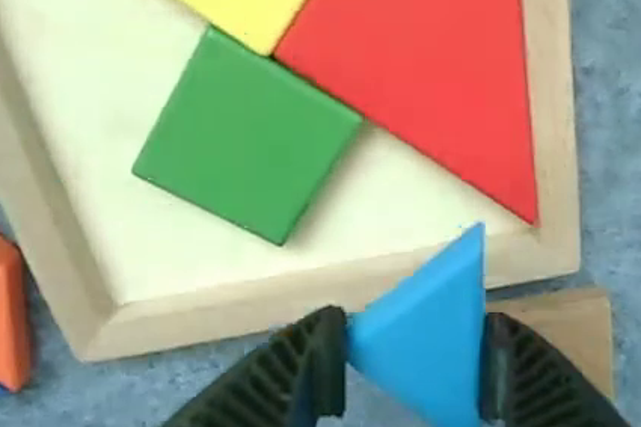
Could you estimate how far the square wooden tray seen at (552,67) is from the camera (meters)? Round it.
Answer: 0.14 m
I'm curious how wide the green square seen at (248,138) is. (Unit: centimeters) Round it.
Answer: 3 cm
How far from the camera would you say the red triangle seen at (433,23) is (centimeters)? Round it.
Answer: 13 cm
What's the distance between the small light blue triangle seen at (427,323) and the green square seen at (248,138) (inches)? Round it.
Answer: 2 in
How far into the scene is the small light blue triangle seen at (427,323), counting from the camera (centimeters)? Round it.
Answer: 12 cm
